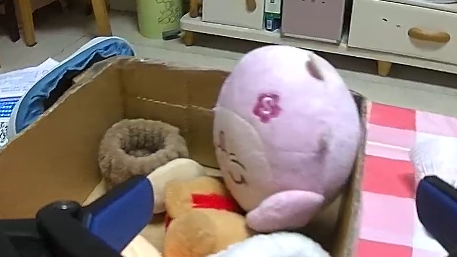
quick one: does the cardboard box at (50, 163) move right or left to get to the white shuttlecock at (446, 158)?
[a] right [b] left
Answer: a
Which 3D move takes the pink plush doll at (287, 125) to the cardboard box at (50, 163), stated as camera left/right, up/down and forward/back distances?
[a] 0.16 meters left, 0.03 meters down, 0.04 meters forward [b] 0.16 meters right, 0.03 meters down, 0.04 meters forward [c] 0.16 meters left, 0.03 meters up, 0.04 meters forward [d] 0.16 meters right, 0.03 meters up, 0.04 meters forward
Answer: a
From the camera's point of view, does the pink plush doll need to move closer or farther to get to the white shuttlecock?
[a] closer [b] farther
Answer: b
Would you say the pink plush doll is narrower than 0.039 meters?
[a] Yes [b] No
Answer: b
